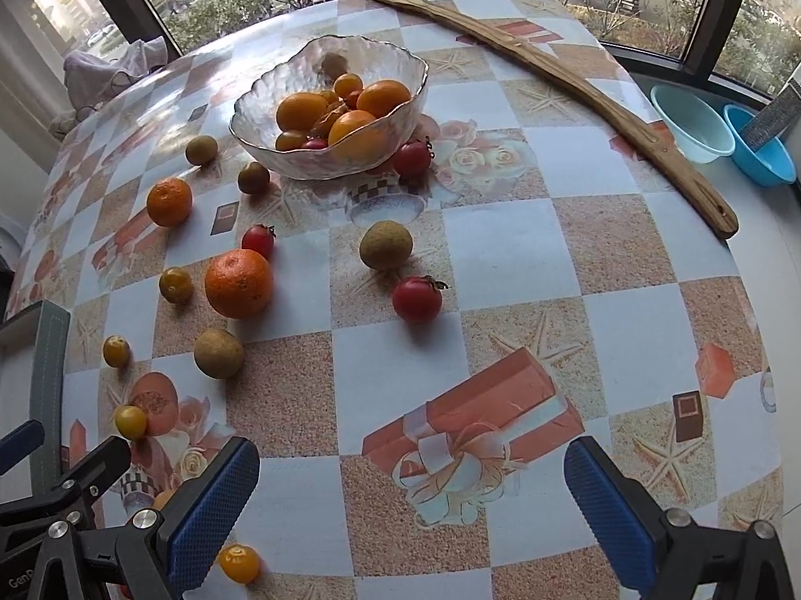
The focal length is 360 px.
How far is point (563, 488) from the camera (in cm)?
14.9
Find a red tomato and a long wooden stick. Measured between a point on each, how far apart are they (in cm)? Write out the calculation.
Red tomato: at (417, 297), depth ≈ 16.4 cm
Long wooden stick: at (657, 145), depth ≈ 18.1 cm
Difference across the image ≈ 20.1 cm
Depth difference = 18.1 − 16.4 = 1.7 cm
Distance = √(difference across the image² + depth difference²) = √(20.1² + 1.7²) = 20.2 cm
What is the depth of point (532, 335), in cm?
17.1
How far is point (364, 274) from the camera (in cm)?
19.1
